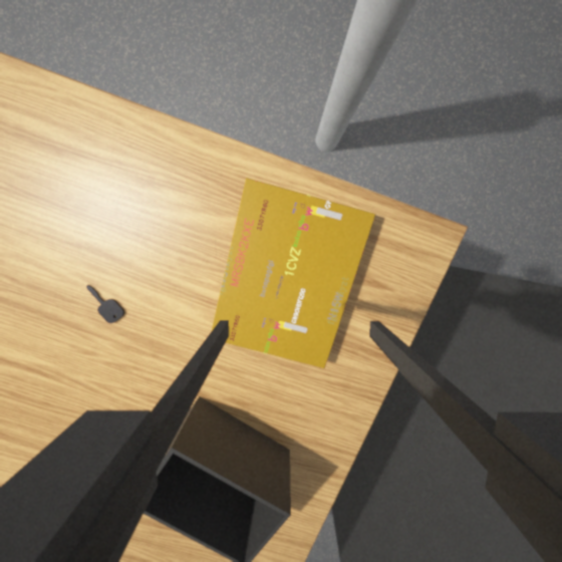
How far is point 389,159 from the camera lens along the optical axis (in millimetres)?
1007

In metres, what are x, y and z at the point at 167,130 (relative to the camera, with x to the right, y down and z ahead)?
(-0.115, -0.152, 0.251)

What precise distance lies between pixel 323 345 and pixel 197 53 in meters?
1.22

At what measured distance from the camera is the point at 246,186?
24.0 centimetres

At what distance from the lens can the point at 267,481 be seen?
260 millimetres

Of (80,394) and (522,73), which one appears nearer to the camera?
(80,394)

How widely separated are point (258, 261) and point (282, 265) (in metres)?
0.03

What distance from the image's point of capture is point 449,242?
0.27m

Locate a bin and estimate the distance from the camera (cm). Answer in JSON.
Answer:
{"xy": [215, 500], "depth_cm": 29.2}

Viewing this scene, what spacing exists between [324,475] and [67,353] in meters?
0.36

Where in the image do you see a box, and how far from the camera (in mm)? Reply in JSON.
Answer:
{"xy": [290, 272], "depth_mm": 254}

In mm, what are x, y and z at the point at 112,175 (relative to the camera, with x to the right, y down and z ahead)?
(-176, -111, 260)

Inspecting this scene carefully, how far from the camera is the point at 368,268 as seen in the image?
0.27m

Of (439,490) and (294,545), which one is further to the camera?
(439,490)

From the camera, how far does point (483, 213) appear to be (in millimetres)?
1037

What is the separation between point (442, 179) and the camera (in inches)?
40.02

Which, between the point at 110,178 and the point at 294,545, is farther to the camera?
the point at 294,545

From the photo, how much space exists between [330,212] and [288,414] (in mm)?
246

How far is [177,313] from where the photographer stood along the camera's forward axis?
287 millimetres

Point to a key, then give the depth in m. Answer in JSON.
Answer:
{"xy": [107, 307], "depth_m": 0.284}
